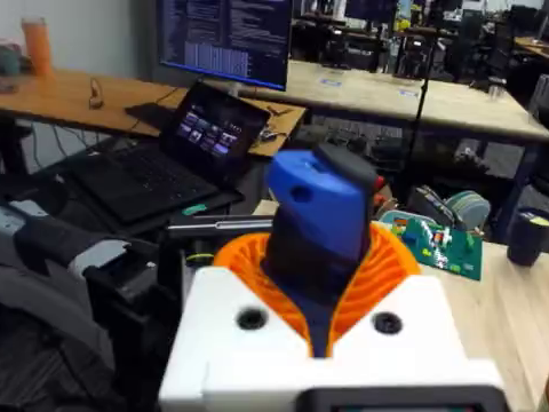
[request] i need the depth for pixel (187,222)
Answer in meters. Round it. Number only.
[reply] 0.29
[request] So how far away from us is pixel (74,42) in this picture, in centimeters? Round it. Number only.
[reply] 265
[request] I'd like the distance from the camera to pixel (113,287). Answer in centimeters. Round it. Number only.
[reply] 39
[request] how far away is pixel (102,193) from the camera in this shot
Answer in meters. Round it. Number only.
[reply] 0.92
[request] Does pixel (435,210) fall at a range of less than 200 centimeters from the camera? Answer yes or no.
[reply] yes
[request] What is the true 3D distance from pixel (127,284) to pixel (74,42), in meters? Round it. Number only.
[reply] 2.72
